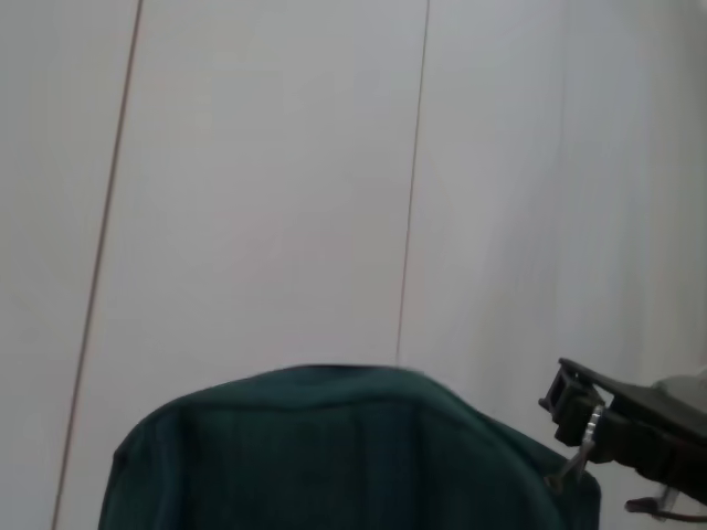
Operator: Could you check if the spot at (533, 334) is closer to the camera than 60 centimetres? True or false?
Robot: false
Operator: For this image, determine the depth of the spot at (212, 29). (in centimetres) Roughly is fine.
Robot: 62
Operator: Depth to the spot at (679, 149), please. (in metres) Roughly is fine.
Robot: 1.53
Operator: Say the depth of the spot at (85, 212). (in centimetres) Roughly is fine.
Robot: 52
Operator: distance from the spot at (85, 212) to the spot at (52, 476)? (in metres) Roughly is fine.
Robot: 0.20
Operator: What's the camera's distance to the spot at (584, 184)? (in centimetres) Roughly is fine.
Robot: 116
